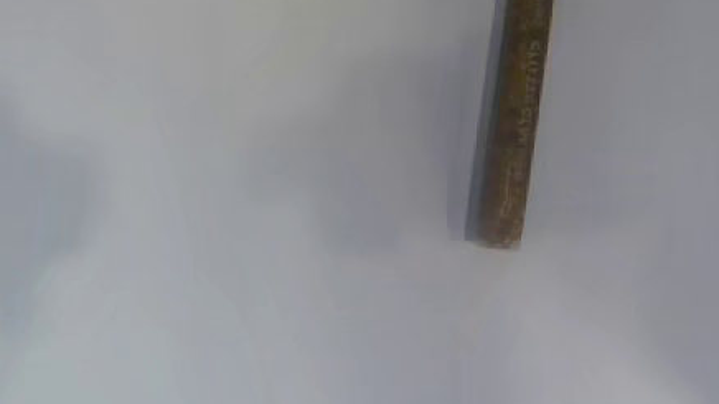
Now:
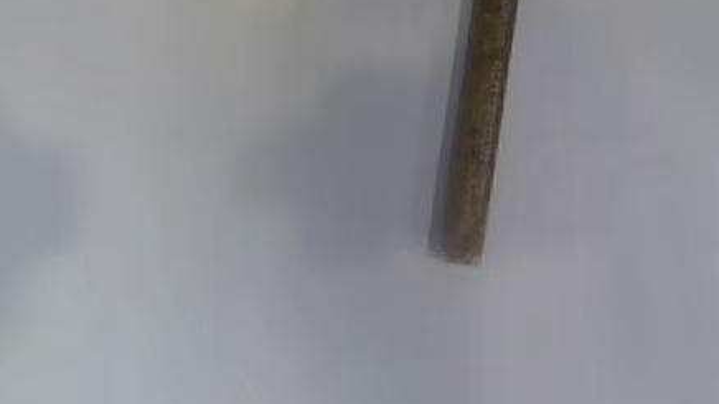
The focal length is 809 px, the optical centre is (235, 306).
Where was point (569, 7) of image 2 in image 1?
out of view
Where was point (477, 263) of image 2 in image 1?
[516, 247]
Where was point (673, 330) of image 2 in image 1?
[717, 315]
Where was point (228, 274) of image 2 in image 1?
[262, 261]
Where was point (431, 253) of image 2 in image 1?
[466, 238]
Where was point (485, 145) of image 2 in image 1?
[523, 127]
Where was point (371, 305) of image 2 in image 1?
[407, 291]
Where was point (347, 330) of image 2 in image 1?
[382, 317]
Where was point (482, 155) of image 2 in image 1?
[520, 138]
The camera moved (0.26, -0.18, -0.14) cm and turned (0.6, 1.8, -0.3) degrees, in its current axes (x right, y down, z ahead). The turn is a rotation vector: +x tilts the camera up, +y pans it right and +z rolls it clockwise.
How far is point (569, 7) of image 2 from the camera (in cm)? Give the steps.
In image 1: out of view, so can't triangulate
Depth ≈ 28.9 cm
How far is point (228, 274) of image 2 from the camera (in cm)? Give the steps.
In image 1: (262, 261)
Lens distortion: small
Without the rotation = (262, 261) rotated by (-0.6, -1.8, 0.3) degrees = (237, 270)
Shift in x = 237 - 228 = 9 px, too small to triangulate
Depth ≈ 26.8 cm
